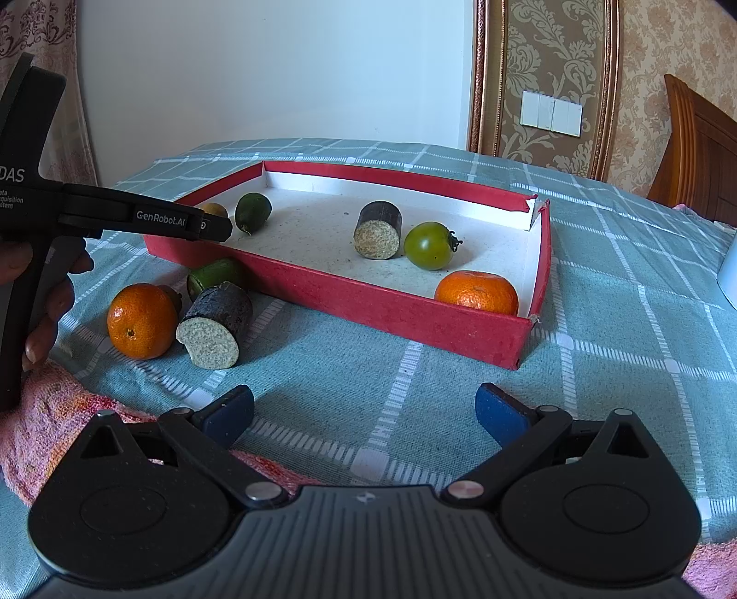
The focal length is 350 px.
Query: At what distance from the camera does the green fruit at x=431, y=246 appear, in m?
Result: About 0.226 metres.
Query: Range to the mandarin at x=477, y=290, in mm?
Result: About 168 millimetres.
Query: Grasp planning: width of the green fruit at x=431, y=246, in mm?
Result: About 34 millimetres.
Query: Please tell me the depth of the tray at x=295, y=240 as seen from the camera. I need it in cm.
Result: About 27.7 centimetres.
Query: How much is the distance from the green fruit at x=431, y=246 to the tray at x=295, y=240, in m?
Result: About 0.115 metres.
